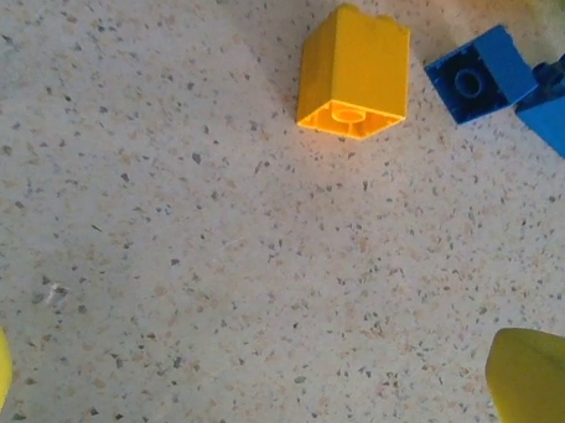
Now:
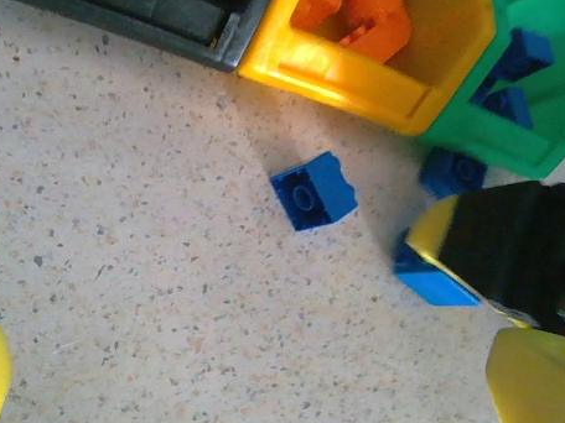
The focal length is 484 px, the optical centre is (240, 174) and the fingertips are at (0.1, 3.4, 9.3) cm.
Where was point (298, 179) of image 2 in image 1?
[461, 61]
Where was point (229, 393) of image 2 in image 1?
[399, 295]
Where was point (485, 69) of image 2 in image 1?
out of view
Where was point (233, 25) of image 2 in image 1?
out of view
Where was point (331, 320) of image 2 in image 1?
[504, 221]
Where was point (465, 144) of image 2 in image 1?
out of view
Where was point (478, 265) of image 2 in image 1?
out of view
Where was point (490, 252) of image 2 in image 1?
out of view
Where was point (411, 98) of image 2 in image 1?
out of view
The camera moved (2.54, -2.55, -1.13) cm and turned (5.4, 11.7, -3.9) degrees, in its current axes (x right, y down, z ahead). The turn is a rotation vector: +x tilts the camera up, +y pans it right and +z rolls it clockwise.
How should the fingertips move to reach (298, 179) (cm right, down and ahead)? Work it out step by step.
In image 1: (461, 61)
Lens distortion: small
Corrected for the turn = (461, 61) rotated by (-5.4, -11.7, 3.9) degrees = (353, 125)
Parallax in x = 353 − 298 = 55 px
Pixels from centre = 353 − 240 = 113 px
Depth = (focal length × move right − pixels from centre × move ahead) ÷ parallax = (484 × 2.54 − 113 × (-1.13)) ÷ 55 = (1229.36 − (-127.69)) ÷ 55 = 1357.05 ÷ 55 = 24.7 cm
Right of the camera = (x − centre x) × depth ÷ focal length = (298 − 240) × 24.7 ÷ 484 = 3.0 cm
Down from the camera = (y − centre y) × depth ÷ focal length = (179 − 174) × 24.7 ÷ 484 = 0.3 cm
Offset = (right, down, depth) − fingertips = (3.0, 0.3, 24.7) − (0.1, 3.4, 9.3) = (2.9, -3.1, 15.4) cm
Would the fingertips close on that exact spot? no
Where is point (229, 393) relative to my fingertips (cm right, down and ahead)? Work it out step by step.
In image 1: (399, 295)
Lens distortion: small
Corrected for the turn = (399, 295) rotated by (-5.4, -11.7, 3.9) degrees = (288, 346)
Parallax in x = 288 − 229 = 59 px
Pixels from centre = 288 − 240 = 48 px
Depth = (focal length × move right − pixels from centre × move ahead) ÷ parallax = (484 × 2.54 − 48 × (-1.13)) ÷ 59 = (1229.36 − (-54.24)) ÷ 59 = 1283.6 ÷ 59 = 21.8 cm
Right of the camera = (x − centre x) × depth ÷ focal length = (229 − 240) × 21.8 ÷ 484 = -0.5 cm
Down from the camera = (y − centre y) × depth ÷ focal length = (393 − 174) × 21.8 ÷ 484 = 9.9 cm
Offset = (right, down, depth) − fingertips = (-0.5, 9.9, 21.8) − (0.1, 3.4, 9.3) = (-0.6, 6.5, 12.5) cm
Would the fingertips close on that exact spot? no
